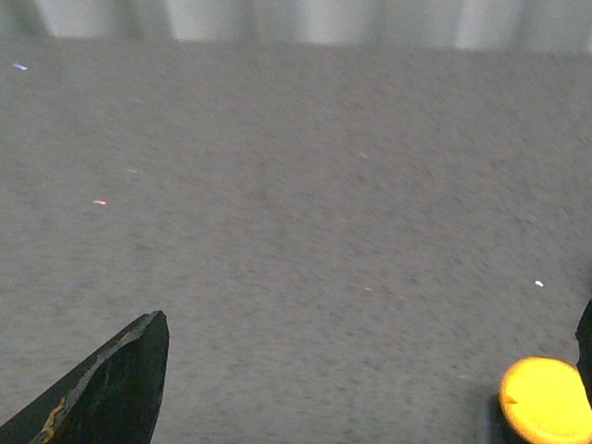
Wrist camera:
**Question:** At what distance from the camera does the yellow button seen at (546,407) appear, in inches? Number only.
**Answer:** 7.5

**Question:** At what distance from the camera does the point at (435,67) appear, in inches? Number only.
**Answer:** 20.5

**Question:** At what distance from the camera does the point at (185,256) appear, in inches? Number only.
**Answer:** 13.9

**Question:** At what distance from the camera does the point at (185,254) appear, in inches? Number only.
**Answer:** 14.0

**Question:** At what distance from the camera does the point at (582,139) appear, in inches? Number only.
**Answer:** 16.6

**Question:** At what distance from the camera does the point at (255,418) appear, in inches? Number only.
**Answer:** 10.6

